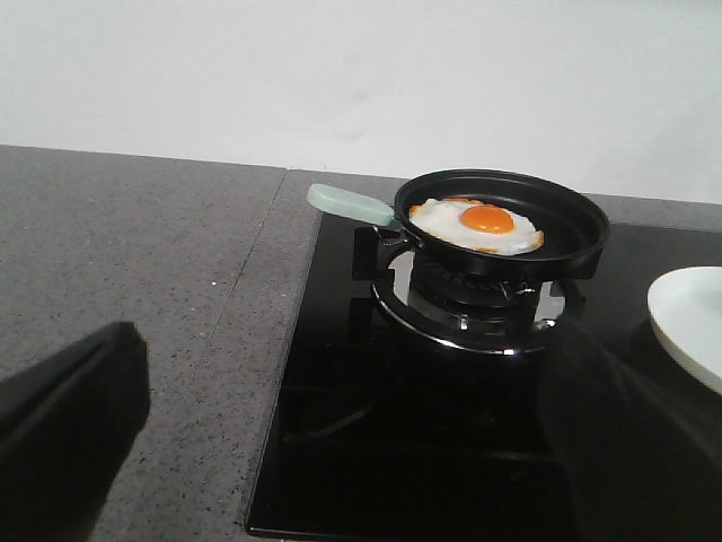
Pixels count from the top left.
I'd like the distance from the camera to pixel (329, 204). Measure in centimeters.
About 36.9 cm.
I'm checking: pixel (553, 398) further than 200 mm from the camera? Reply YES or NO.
NO.
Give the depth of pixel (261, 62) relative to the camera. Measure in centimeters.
About 66.2 cm.
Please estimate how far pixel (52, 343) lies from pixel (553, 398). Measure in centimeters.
About 39.4 cm.
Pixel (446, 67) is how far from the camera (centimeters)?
About 65.9 cm.
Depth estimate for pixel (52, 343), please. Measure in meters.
About 0.396 m.
